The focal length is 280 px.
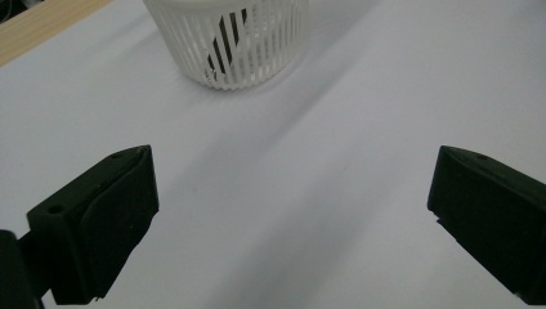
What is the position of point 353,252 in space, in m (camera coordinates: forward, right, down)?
(0.178, 0.051, 0.063)

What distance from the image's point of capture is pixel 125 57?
0.261m

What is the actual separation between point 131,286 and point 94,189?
0.454 ft

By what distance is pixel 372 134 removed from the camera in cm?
21.5

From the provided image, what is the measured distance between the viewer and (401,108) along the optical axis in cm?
22.4

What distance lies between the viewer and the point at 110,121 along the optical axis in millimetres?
227

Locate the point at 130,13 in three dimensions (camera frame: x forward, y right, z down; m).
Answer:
(0.288, -0.148, -0.147)

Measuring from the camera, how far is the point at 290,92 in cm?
23.3

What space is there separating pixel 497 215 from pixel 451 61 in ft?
0.743

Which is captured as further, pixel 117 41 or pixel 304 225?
pixel 117 41

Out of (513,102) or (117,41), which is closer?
(513,102)

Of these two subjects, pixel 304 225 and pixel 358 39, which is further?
pixel 358 39

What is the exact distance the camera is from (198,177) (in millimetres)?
203

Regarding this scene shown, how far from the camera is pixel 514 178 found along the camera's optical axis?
0.069 m

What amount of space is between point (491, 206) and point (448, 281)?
0.426 feet

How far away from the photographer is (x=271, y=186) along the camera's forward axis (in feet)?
0.652

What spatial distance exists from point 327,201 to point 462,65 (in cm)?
17.8

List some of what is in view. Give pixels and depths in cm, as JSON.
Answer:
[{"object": "basket", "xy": [231, 40], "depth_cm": 18.7}]
